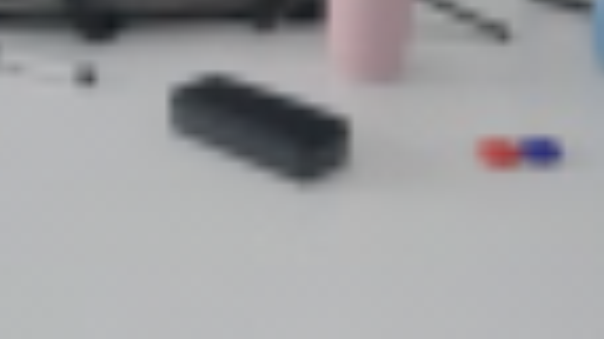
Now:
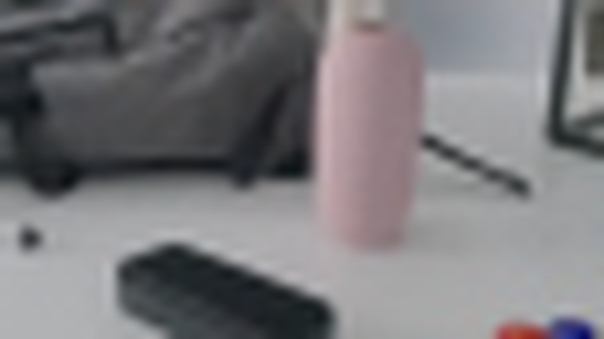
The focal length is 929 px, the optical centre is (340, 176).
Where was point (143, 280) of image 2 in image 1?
[190, 104]
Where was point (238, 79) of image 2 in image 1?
out of view
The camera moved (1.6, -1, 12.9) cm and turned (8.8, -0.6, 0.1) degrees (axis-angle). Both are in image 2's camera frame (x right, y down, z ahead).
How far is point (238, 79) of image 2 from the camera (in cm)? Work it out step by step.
Same point in image 1: out of view, so can't triangulate
Estimated depth ≈ 78.0 cm
